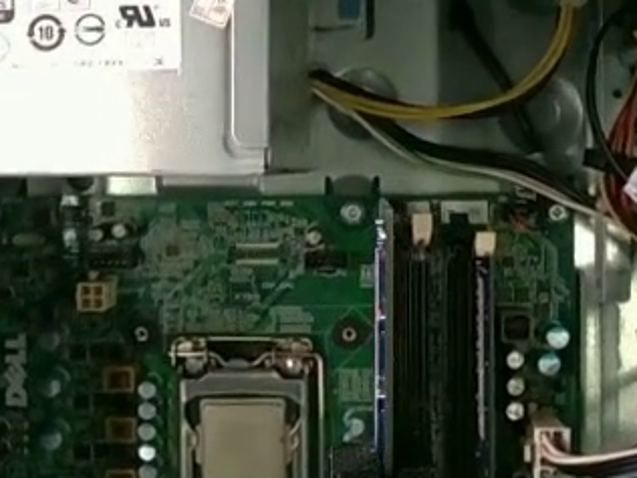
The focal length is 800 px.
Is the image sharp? No, it looks somewhat soft and blurry, with fine details hard to make out.
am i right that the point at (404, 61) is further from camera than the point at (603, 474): yes
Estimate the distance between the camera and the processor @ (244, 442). 0.289 meters
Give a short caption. Inside an open desktop computer
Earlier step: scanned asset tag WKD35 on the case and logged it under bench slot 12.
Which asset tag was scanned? The scanned asset tag was WKD35.
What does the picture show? It shows the inside of a desktop computer, with a green motherboard, a processor in its socket, memory slots, a metal power supply and several cables.
